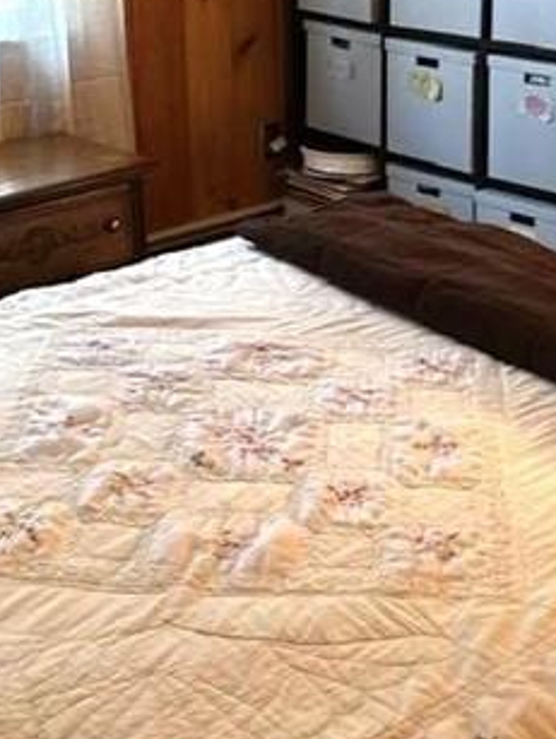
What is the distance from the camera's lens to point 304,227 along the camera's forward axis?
8.33 ft

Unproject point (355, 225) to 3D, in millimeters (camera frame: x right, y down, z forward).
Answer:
(140, -263, 2521)

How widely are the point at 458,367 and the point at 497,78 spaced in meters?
1.63

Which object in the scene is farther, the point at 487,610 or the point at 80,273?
the point at 80,273

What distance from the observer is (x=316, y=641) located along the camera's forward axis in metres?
1.51

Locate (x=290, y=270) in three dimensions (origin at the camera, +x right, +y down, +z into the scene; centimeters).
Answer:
(2, -18, 249)

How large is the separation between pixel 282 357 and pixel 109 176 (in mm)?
1237

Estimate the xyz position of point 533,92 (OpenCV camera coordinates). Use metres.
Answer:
(0.64, -0.70, 3.45)

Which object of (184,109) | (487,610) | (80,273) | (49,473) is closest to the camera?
(487,610)

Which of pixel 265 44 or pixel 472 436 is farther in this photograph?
pixel 265 44

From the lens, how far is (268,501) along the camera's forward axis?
1.77 m

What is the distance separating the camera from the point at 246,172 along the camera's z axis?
168 inches

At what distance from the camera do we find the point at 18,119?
3.61m

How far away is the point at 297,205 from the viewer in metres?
4.22

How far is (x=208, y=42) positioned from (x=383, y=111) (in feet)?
1.89

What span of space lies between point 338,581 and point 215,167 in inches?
107

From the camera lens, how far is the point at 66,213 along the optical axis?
126 inches

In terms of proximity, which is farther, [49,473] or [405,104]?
[405,104]

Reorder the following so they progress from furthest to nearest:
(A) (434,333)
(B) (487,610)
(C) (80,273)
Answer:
1. (C) (80,273)
2. (A) (434,333)
3. (B) (487,610)

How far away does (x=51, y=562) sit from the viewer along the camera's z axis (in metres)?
1.65

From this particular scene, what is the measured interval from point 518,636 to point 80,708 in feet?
1.48

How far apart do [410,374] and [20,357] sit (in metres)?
0.61

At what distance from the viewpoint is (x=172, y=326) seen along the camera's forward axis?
2.28 meters
